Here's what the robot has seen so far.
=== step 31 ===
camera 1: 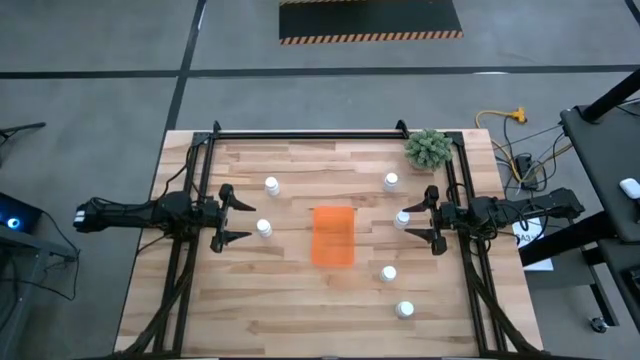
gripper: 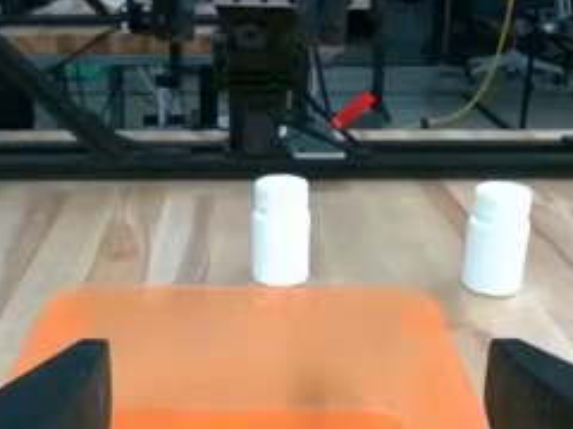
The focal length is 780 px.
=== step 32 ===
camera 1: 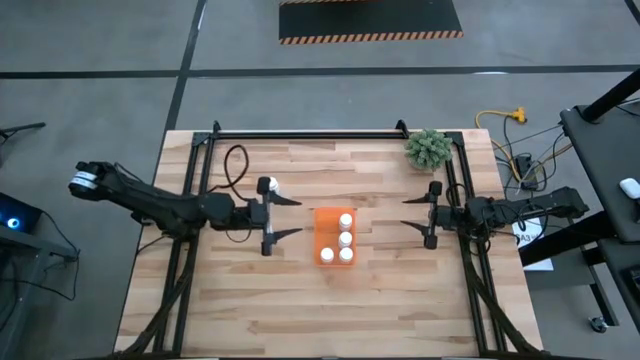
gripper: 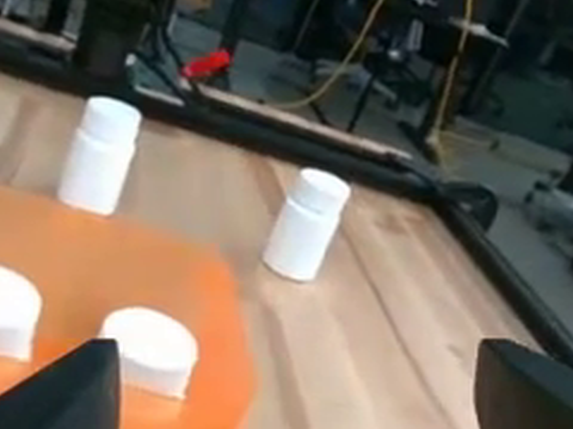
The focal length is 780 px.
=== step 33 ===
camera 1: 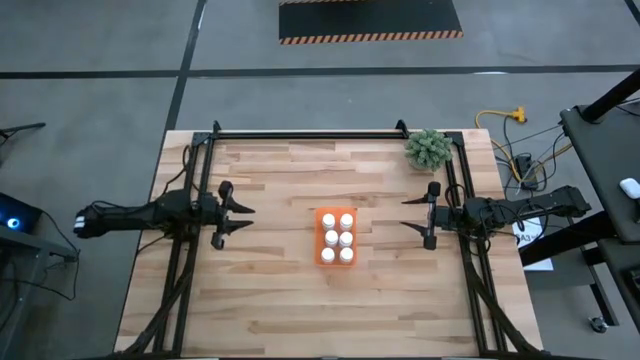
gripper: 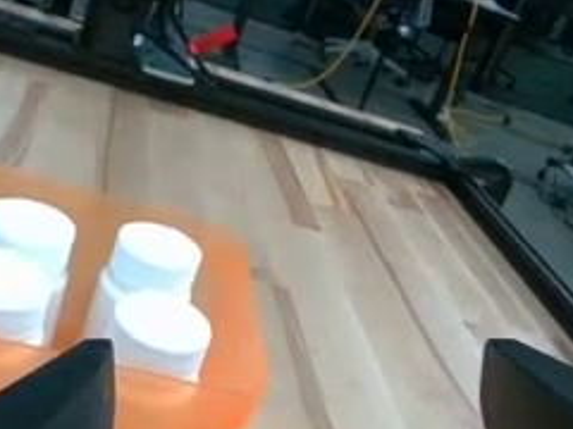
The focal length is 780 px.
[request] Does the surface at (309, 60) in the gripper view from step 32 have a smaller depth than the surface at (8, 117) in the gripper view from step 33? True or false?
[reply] False.
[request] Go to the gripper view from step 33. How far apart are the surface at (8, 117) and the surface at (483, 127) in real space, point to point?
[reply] 401.7 cm.
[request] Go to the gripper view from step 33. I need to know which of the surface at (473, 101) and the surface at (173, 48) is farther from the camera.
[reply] The surface at (473, 101).
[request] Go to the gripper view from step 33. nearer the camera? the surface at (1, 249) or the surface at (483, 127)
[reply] The surface at (1, 249).
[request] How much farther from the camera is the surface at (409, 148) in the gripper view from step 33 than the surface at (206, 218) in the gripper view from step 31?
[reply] 15.9 cm.
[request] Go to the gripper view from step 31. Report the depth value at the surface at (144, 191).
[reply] 72.0 cm.
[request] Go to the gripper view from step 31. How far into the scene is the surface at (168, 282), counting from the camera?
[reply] 54.0 cm.
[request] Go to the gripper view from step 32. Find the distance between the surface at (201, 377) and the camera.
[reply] 29.3 cm.
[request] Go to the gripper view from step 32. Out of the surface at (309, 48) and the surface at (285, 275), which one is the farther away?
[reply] The surface at (309, 48).
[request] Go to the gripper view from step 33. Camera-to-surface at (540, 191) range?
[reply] 400.2 cm.
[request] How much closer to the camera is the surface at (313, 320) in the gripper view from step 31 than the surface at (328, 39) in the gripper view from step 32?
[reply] 391.5 cm.
